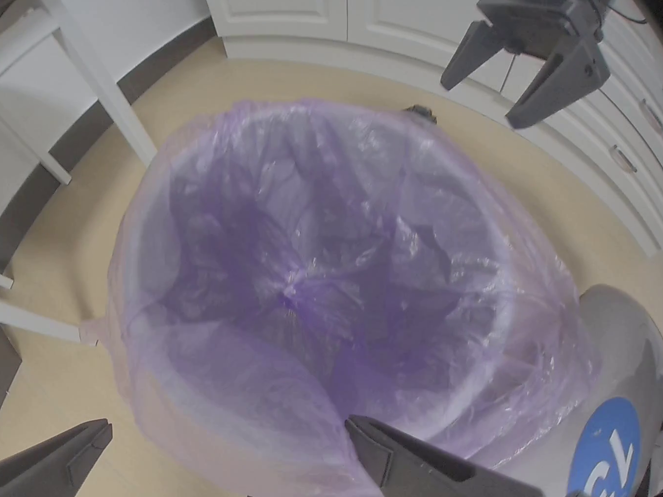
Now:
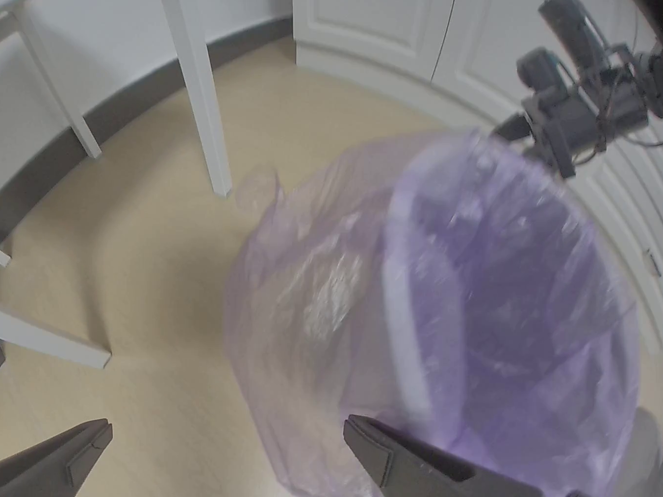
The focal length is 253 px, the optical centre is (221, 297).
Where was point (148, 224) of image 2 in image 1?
[115, 228]
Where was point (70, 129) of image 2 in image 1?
[40, 165]
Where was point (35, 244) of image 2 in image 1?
[30, 264]
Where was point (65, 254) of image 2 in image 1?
[56, 267]
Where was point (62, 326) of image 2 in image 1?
[62, 323]
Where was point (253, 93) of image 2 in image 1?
[191, 95]
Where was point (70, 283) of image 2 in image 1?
[63, 288]
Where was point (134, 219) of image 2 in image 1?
[104, 227]
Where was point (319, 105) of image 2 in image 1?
[249, 91]
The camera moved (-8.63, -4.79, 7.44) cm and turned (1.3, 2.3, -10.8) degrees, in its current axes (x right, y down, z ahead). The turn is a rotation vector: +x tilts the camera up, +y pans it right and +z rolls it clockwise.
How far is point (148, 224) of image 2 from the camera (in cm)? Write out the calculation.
Match in image 1: (115, 228)
Lens distortion: too large to triangulate
Depth by eye: about 42.0 cm
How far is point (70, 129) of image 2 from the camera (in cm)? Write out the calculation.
Match in image 1: (40, 165)
Lens distortion: too large to triangulate
Depth by eye: about 46.2 cm
